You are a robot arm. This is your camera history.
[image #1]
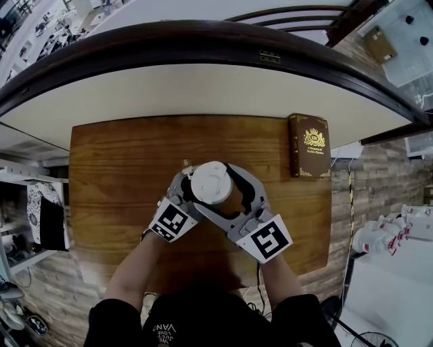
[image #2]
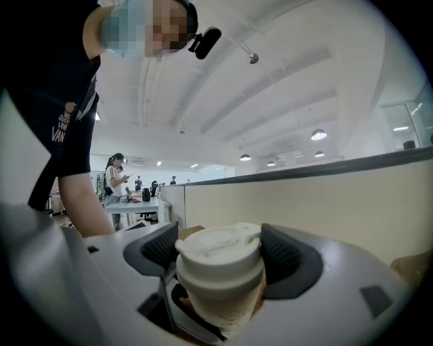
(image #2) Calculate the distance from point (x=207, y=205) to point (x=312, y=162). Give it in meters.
About 6.21 m
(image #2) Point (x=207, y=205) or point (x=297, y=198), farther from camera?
Point (x=207, y=205)
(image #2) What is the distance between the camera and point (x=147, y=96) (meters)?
About 2.13 m
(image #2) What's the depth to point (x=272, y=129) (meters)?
About 3.99 m
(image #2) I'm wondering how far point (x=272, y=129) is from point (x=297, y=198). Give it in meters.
About 4.85 m
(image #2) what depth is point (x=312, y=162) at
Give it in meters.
About 4.20 m
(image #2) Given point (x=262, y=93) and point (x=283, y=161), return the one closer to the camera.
Point (x=262, y=93)
